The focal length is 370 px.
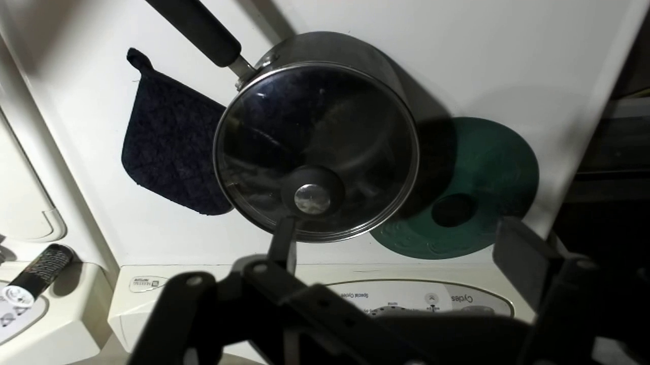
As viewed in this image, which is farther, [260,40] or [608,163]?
[608,163]

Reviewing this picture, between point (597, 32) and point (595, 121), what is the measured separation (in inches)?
4.44

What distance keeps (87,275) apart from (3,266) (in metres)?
0.14

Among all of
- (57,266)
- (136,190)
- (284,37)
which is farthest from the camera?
(57,266)

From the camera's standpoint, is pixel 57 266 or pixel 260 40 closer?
pixel 260 40

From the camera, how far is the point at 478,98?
1.431 ft

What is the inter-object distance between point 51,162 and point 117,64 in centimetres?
18.4

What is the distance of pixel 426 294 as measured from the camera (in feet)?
1.90

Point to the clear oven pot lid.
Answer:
(355, 121)

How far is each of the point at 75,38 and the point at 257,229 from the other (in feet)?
1.06

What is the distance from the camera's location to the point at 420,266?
59.7cm

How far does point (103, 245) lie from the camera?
586 millimetres

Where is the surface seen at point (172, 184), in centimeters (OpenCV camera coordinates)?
(-20.7, -0.1, 49.9)

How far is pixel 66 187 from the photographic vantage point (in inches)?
20.26

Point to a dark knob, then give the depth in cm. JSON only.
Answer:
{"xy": [312, 194], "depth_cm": 29.6}

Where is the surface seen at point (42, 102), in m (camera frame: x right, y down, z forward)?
(-0.339, -0.098, 0.445)

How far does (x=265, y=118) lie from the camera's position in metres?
0.31

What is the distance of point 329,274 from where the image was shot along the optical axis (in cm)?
59.3

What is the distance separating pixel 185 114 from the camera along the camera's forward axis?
44.0 cm
